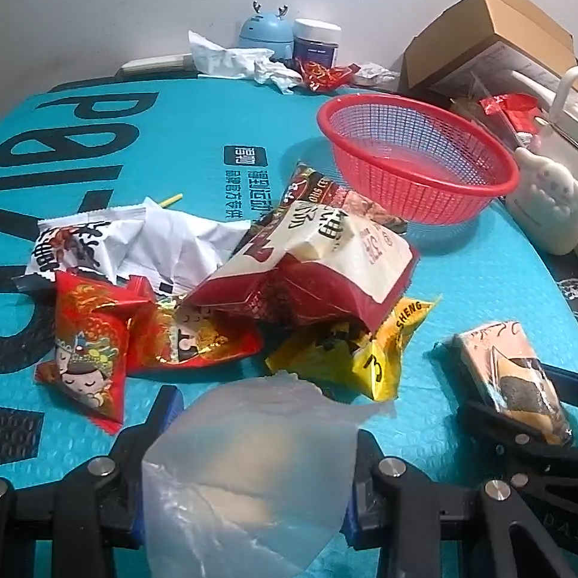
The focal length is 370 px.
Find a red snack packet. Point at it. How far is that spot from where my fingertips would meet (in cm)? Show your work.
Where the fingertips would meet: pixel (241, 399), depth ≈ 13.1 cm
Red snack packet: pixel (319, 263), depth ≈ 13.2 cm
Ahead = object depth − fingertip depth = 13.2 − 13.1 = 0.1 cm
Right of the fingertips ≈ 2.8 cm
Down from the fingertips ≈ -4.9 cm
Distance = √(ahead² + right² + down²) = √(0.1² + 2.8² + (-4.9)²) = 5.6 cm
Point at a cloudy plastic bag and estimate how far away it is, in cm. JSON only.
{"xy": [245, 482], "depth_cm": 7.5}
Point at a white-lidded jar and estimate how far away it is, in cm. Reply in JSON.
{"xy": [315, 39], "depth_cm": 43.9}
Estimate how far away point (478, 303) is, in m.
0.219
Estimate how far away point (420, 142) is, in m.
0.326
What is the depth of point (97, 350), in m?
0.147
